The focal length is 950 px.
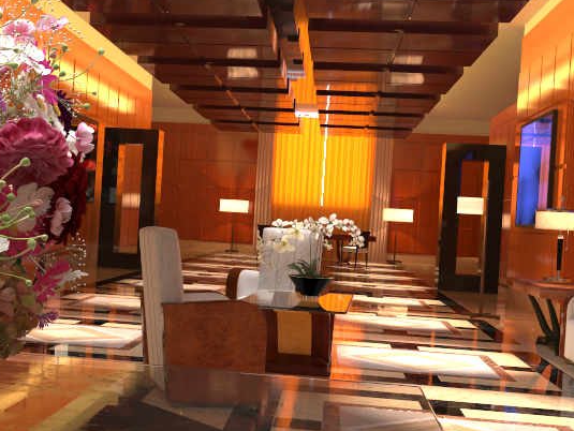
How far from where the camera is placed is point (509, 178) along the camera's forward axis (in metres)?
18.8

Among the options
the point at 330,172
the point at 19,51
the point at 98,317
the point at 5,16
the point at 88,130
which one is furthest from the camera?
the point at 330,172

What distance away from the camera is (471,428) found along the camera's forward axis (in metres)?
5.15

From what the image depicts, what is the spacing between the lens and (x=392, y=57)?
513 inches

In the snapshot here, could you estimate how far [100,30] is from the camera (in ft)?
38.7

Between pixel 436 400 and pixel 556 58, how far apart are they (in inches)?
297

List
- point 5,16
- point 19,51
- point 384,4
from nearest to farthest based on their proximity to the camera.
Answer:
1. point 19,51
2. point 384,4
3. point 5,16

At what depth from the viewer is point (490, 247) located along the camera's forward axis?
53.6 ft

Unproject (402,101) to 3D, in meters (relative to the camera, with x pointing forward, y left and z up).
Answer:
(17.37, -2.06, 2.05)

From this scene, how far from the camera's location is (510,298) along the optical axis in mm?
14625

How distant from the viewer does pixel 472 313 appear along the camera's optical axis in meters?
11.8

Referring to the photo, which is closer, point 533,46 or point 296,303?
point 296,303

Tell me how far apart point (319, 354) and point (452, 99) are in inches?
700

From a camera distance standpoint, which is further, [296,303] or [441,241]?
[441,241]

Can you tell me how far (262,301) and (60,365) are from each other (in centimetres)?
456

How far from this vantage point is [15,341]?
104cm

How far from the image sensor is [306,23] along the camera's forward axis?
1516 centimetres

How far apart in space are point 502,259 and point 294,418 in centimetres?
1798

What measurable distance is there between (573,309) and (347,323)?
8.77 ft

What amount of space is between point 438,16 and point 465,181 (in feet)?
58.9

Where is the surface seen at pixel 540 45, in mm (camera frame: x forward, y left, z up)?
(13490, -3446, 2330)

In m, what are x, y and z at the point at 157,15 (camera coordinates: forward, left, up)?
(11.22, 1.54, 2.38)

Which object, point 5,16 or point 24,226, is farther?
point 5,16
